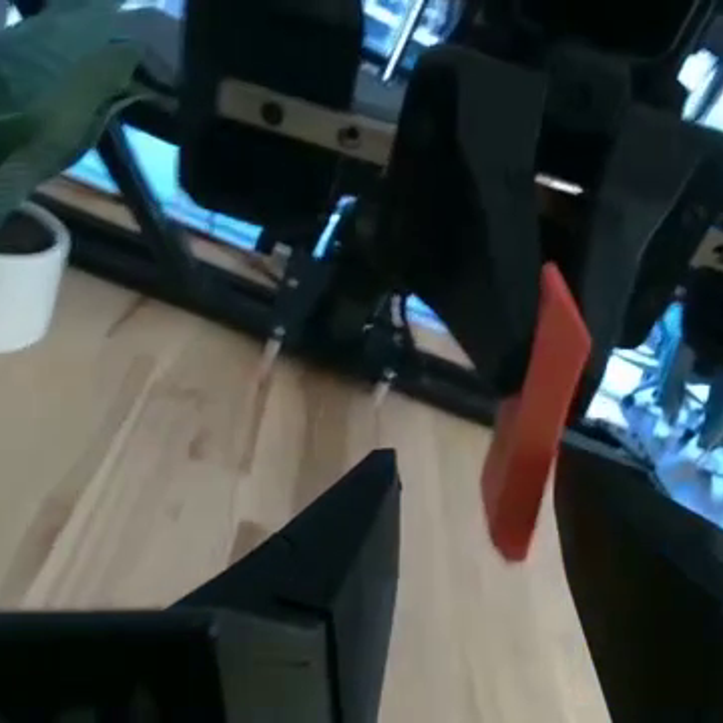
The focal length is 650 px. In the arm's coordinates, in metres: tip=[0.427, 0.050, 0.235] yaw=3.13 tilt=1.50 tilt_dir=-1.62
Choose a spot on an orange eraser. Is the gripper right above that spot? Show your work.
Orange eraser: pixel (527, 420)
Going straight down, the gripper lands at: (491, 473)
Gap right in the image ≈ 0.001 m
Gap up in the image ≈ 0.003 m
Image right, in the arm's axes = (cos(yaw), sin(yaw)) = (cos(3.13), sin(3.13)) = (-1.000, 0.012)
Image up, in the arm's axes = (-sin(yaw), cos(yaw)) = (-0.012, -1.000)
Move = gap right × image right + gap up × image up = 0.001 × (-1.000, 0.012) + 0.003 × (-0.012, -1.000) = (-0.001, -0.003) m
New position = tip + move = (0.427, 0.050) + (-0.001, -0.003) = (0.426, 0.047) m
Distance to move = √((-0.001)² + (-0.003)²) = 0.003 m
Lined up (within 0.02 m)? 0.003 < 0.02, so yes
